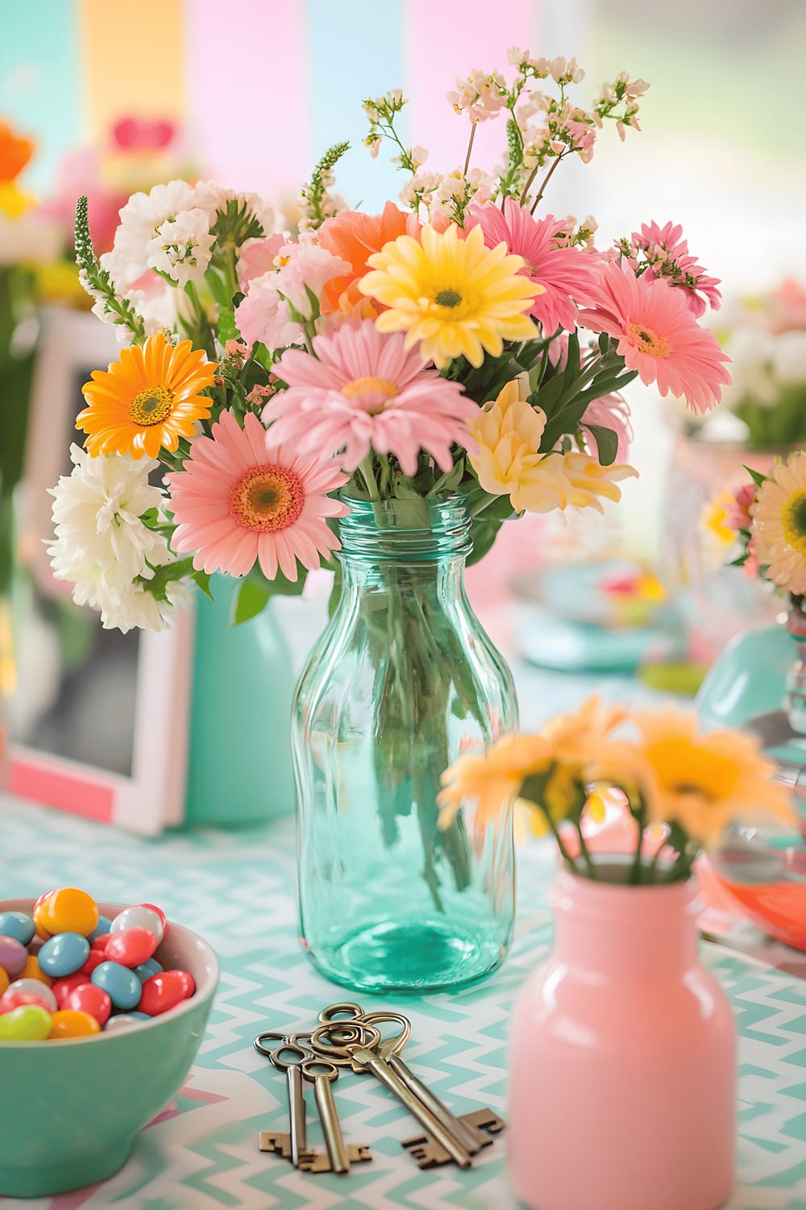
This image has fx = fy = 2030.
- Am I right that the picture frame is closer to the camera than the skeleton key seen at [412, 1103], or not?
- no
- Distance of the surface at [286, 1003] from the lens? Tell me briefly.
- The surface at [286, 1003] sits about 79.6 centimeters away.
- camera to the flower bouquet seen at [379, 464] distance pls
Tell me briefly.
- Estimated at 75.3 centimeters.
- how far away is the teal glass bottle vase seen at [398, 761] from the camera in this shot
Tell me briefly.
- It's about 78.7 centimeters away.
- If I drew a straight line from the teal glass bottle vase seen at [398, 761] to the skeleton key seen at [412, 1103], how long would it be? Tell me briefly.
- That's roughly 13.7 centimeters.
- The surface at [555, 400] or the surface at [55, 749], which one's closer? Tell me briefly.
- Going with the surface at [555, 400].
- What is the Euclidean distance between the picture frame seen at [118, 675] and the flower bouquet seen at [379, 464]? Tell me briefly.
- They're about 32.2 centimeters apart.
